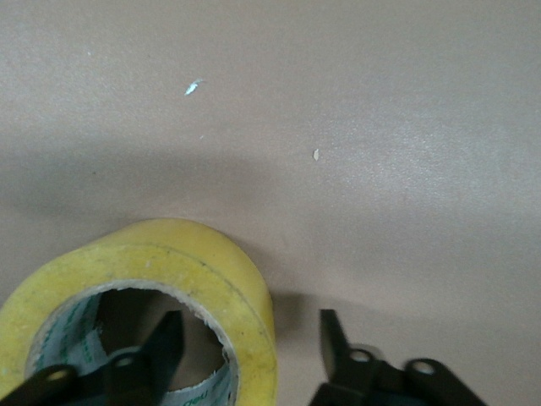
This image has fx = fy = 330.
depth to the surface at (139, 178) (cm)	15.4
distance from the surface at (24, 65) to the surface at (57, 32) (cm)	2.1
tape pixel	(183, 274)
